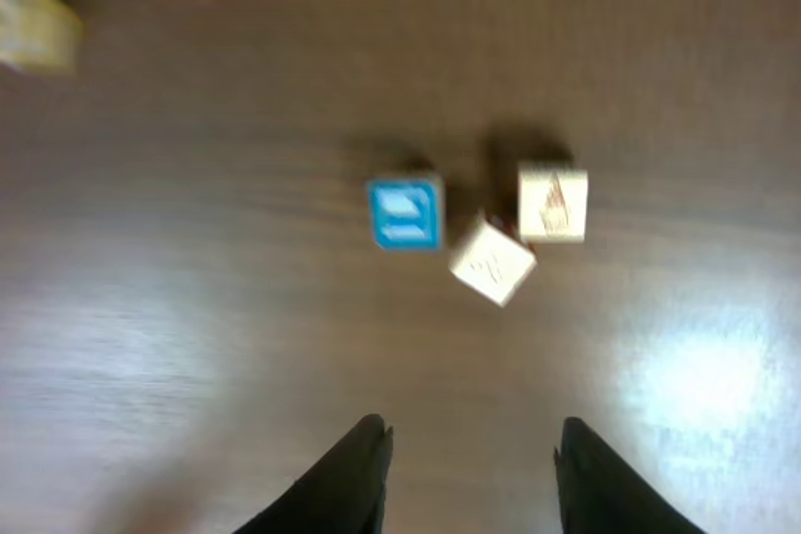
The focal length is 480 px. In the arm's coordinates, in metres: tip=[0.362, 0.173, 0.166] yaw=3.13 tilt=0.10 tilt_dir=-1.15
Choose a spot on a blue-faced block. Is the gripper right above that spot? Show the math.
Blue-faced block: at (404, 215)
Spot straight below the gripper: (484, 237)
Error right in the image ≈ -0.038 m
Error up in the image ≈ 0.011 m
Image right, in the arm's axes = (cos(yaw), sin(yaw)) = (cos(3.13), sin(3.13)) = (-1.000, 0.012)
Image up, in the arm's axes = (-sin(yaw), cos(yaw)) = (-0.012, -1.000)
Move = error right * image right + error up * image up = -0.038 * (-1.000, 0.012) + 0.011 * (-0.012, -1.000) = (0.038, -0.011) m
New position = tip + move = (0.362, 0.173) + (0.038, -0.011) = (0.400, 0.162) m
Length of the move = sqrt(0.038^2 + (-0.011)^2) = 0.040 m
Lined up (within 0.02 m)? 0.040 >= 0.02, so no
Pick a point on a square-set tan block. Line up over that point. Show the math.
Square-set tan block: at (552, 203)
Spot straight below the gripper: (484, 237)
Error right in the image ≈ 0.032 m
Error up in the image ≈ 0.016 m
Image right, in the arm's axes = (cos(yaw), sin(yaw)) = (cos(3.13), sin(3.13)) = (-1.000, 0.012)
Image up, in the arm's axes = (-sin(yaw), cos(yaw)) = (-0.012, -1.000)
Move = error right * image right + error up * image up = 0.032 * (-1.000, 0.012) + 0.016 * (-0.012, -1.000) = (-0.032, -0.016) m
New position = tip + move = (0.362, 0.173) + (-0.032, -0.016) = (0.330, 0.157) m
Length of the move = sqrt((-0.032)^2 + (-0.016)^2) = 0.036 m
Lined up to begin with (within 0.02 m)? 0.036 >= 0.02, so no
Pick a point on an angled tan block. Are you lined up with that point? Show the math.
Angled tan block: at (490, 263)
Spot straight below the gripper: (484, 237)
Error right in the image ≈ 0.003 m
Error up in the image ≈ -0.013 m
Image right, in the arm's axes = (cos(yaw), sin(yaw)) = (cos(3.13), sin(3.13)) = (-1.000, 0.012)
Image up, in the arm's axes = (-sin(yaw), cos(yaw)) = (-0.012, -1.000)
Move = error right * image right + error up * image up = 0.003 * (-1.000, 0.012) + (-0.013) * (-0.012, -1.000) = (-0.003, 0.013) m
New position = tip + move = (0.362, 0.173) + (-0.003, 0.013) = (0.359, 0.186) m
Length of the move = sqrt((-0.003)^2 + 0.013^2) = 0.013 m
Lined up (within 0.02 m)? 0.013 < 0.02, so yes
